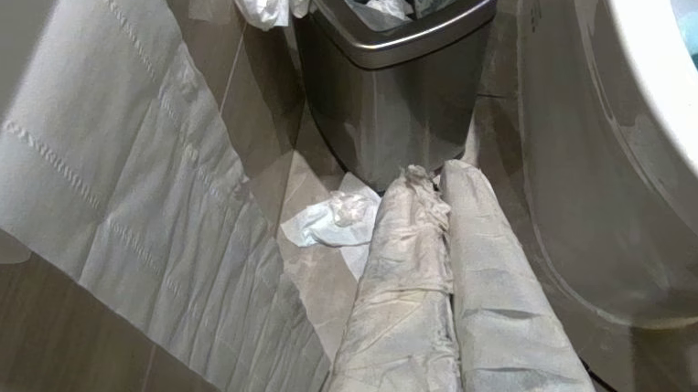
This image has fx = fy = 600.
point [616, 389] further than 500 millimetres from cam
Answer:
Yes.
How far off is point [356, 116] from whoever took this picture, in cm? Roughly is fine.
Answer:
About 70 centimetres.
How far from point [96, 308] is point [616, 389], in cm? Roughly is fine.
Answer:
About 62 centimetres.
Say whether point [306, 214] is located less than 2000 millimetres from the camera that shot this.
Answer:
Yes.
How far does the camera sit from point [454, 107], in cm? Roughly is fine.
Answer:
About 72 centimetres.
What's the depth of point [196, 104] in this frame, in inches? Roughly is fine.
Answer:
About 10 inches.
